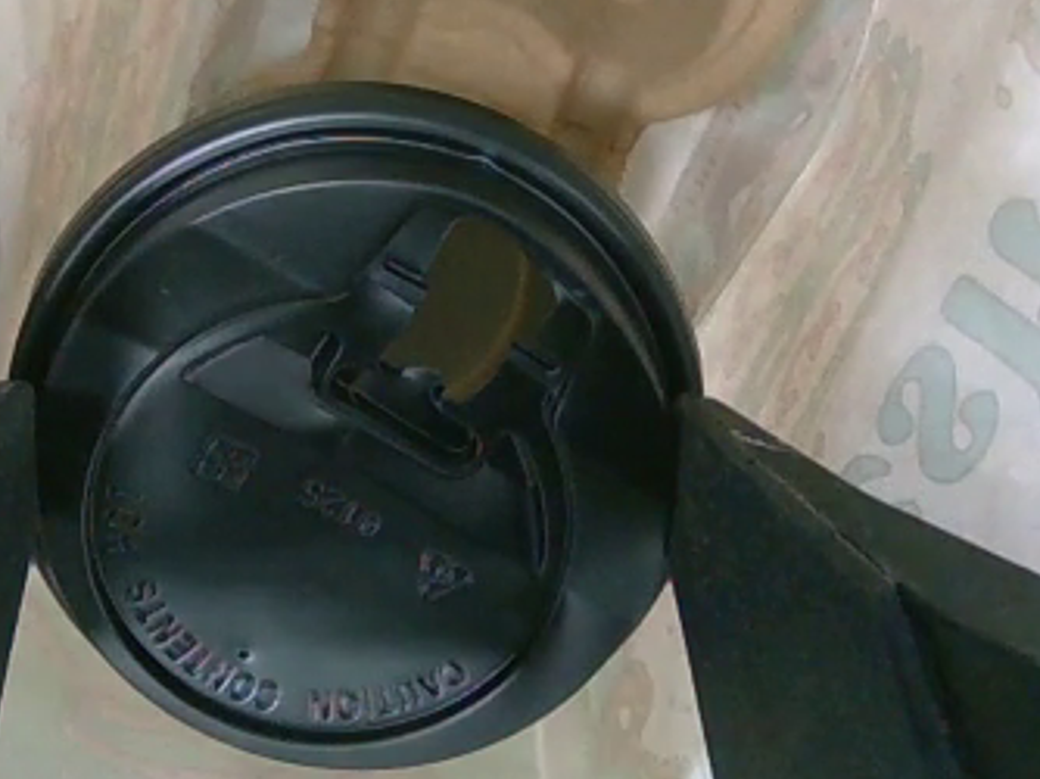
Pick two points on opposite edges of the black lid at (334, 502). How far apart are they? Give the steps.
True span ≈ 8.1 cm
Edges: (292, 757), (403, 87)
Span in pixels = √((403 − 292)² + (757 − 87)²) = 679 px
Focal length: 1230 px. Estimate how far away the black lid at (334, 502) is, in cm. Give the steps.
Depth = focal length × true span / span in pixels = 1230 × 8.1 / 679 = 14.7 cm
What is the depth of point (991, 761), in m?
0.070
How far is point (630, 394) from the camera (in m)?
0.138
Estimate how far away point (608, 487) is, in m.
0.140
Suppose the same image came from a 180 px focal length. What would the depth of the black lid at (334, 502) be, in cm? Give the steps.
Depth = focal length × true span / span in pixels = 180 × 8.1 / 679 = 2.1 cm
